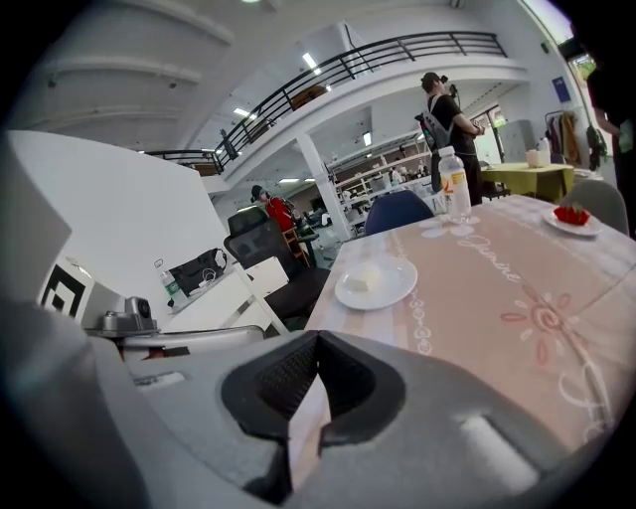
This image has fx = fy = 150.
The photo places the point at x=263, y=316 at a depth of 492 mm.
The photo places the point at x=207, y=147 at a depth of 3165 mm.
The photo places the point at x=277, y=273 at a depth of 1207 mm.
The photo places the point at x=443, y=284 at a depth of 182 mm.
The photo places the point at x=449, y=300 at a depth of 155 mm.
The photo places the point at x=233, y=181 at a depth of 3224 mm.
The range from the camera to the point at x=224, y=313 is 376 mm.
The distance of the point at x=263, y=316 from the point at x=224, y=313 is about 149 mm.
